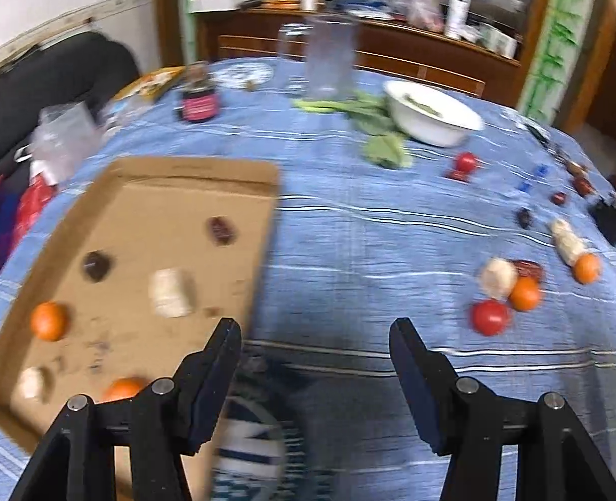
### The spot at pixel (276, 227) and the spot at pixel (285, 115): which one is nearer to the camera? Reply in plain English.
The spot at pixel (276, 227) is in front.

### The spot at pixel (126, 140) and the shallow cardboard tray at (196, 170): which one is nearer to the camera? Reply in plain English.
The shallow cardboard tray at (196, 170) is in front.

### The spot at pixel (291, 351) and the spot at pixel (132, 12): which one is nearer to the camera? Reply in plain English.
The spot at pixel (291, 351) is in front.

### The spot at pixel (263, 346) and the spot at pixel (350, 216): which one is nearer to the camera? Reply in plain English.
The spot at pixel (263, 346) is in front.

